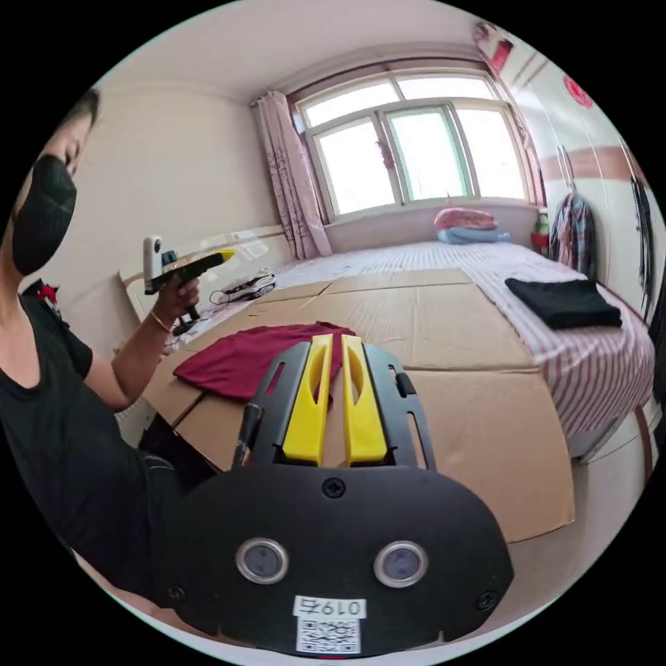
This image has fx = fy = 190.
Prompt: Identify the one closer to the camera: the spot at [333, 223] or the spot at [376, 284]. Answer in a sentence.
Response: Comparing how far the spot at [333, 223] and the spot at [376, 284] are from the camera, the nearer is the spot at [376, 284].

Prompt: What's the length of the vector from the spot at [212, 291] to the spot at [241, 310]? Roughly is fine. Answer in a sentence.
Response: The actual distance between the spot at [212, 291] and the spot at [241, 310] is close to 0.9 metres.

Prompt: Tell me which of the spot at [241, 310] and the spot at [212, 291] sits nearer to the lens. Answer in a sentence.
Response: Between the spot at [212, 291] and the spot at [241, 310], the nearer to the camera turns out to be the spot at [241, 310].

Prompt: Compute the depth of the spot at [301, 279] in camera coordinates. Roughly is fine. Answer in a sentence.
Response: Measured from the camera, the spot at [301, 279] is 2.1 metres away.

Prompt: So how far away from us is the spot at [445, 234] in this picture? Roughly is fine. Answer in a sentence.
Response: The camera sees the spot at [445, 234] at a depth of 2.1 metres.

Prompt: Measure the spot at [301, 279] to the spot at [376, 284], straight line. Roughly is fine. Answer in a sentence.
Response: Between the spot at [301, 279] and the spot at [376, 284], the distance is 1.2 metres.

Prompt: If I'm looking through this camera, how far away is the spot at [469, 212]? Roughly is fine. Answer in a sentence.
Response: The spot at [469, 212] is at a depth of 1.8 metres.

